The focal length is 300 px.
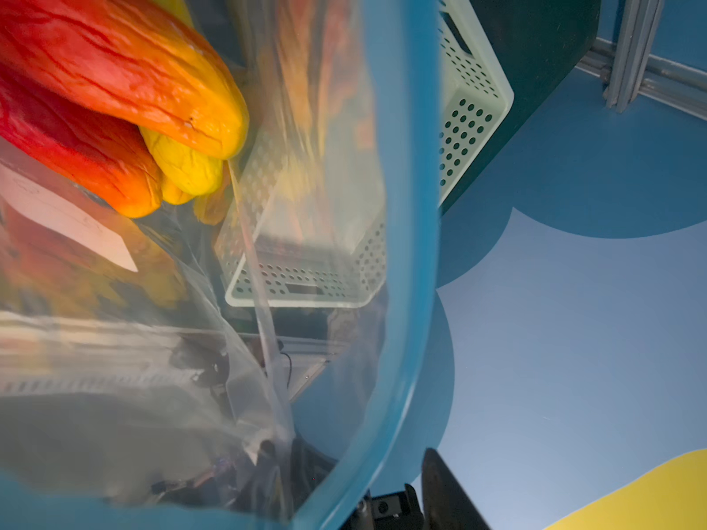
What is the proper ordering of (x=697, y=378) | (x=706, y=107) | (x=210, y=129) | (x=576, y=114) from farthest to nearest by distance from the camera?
(x=576, y=114) → (x=706, y=107) → (x=697, y=378) → (x=210, y=129)

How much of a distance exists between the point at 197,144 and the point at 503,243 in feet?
1.782

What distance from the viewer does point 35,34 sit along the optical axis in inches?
4.53

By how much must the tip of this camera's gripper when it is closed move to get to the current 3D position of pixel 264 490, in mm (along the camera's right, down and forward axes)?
(-42, 43, 43)

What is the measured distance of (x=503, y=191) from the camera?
1.867ft

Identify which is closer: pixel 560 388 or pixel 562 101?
pixel 560 388

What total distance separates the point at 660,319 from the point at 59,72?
656mm

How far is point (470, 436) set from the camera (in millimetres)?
541

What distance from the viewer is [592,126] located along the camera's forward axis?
510 mm

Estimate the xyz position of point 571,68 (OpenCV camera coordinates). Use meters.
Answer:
(0.365, -0.307, 0.525)

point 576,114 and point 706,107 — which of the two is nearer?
point 706,107

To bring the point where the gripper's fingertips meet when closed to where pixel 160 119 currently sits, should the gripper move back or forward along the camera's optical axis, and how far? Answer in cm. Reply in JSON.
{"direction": "forward", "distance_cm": 3.9}

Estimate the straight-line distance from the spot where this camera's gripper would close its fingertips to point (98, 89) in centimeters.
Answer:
16.5

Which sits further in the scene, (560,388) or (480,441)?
(480,441)

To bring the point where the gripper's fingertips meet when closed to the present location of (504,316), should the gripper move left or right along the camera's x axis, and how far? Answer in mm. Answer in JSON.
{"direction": "right", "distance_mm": 276}

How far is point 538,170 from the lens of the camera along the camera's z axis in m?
0.542

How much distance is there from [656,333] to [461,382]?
293 mm

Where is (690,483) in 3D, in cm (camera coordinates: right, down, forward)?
(46.9, 28.2, 39.4)

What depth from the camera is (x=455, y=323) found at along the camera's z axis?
0.583 metres

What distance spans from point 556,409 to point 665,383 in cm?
14.2

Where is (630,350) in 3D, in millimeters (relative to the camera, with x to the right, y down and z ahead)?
(416, 120, 440)

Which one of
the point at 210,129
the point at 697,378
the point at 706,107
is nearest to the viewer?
the point at 210,129

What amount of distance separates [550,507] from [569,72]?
0.680m

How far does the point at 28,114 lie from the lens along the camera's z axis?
0.143 meters

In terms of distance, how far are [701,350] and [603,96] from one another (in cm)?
38.1

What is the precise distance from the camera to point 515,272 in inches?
21.20

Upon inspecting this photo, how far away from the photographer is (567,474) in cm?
45.7
